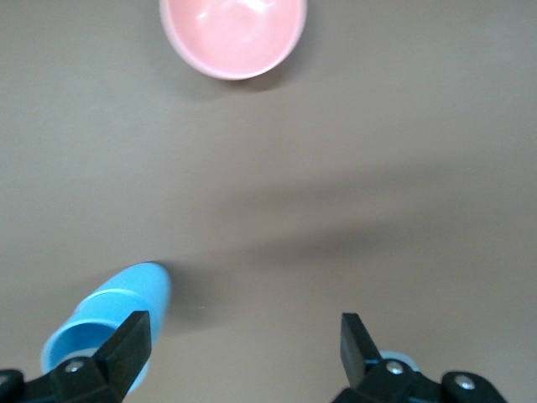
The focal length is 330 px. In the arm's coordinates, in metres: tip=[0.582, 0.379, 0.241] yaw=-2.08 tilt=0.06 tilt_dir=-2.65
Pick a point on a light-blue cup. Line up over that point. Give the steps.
Light-blue cup: pixel (140, 287)
Where the gripper would land: (250, 222)
Error right in the image ≈ -0.111 m
Error up in the image ≈ -0.047 m
Image right, in the arm's axes = (cos(yaw), sin(yaw)) = (cos(-2.08), sin(-2.08)) = (-0.487, -0.873)
Image up, in the arm's axes = (-sin(yaw), cos(yaw)) = (0.873, -0.487)
Move = error right × image right + error up × image up = -0.111 × (-0.487, -0.873) + (-0.047) × (0.873, -0.487) = (0.013, 0.120) m
New position = tip + move = (0.582, 0.379) + (0.013, 0.120) = (0.595, 0.499) m
Distance to move = √(0.013² + 0.120²) = 0.121 m
Already lined up (within 0.02 m)? 0.121 ≥ 0.02, so no
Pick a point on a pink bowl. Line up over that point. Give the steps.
Pink bowl: pixel (232, 39)
Where the gripper would land: (250, 222)
Error right in the image ≈ -0.015 m
Error up in the image ≈ 0.208 m
Image right, in the arm's axes = (cos(yaw), sin(yaw)) = (cos(-2.08), sin(-2.08)) = (-0.487, -0.873)
Image up, in the arm's axes = (-sin(yaw), cos(yaw)) = (0.873, -0.487)
Move = error right × image right + error up × image up = -0.015 × (-0.487, -0.873) + 0.208 × (0.873, -0.487) = (0.189, -0.088) m
New position = tip + move = (0.582, 0.379) + (0.189, -0.088) = (0.771, 0.291) m
Distance to move = √(0.189² + (-0.088)²) = 0.208 m
Already lined up (within 0.02 m)? 0.208 ≥ 0.02, so no
